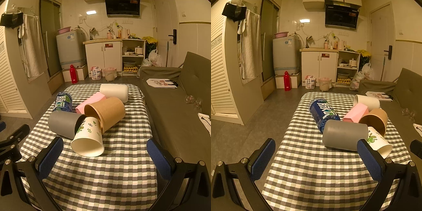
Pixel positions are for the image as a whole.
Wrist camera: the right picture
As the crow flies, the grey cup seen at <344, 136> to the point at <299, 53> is 2.08m.
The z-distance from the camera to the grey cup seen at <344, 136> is 0.20m.
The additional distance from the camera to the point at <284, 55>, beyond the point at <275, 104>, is 0.23m.
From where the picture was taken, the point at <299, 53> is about 1.88m away.
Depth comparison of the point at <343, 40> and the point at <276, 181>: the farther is the point at <343, 40>.
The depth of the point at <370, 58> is 1.88m.
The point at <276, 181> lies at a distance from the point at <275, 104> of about 1.42m.
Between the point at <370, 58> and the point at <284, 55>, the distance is 1.85m.
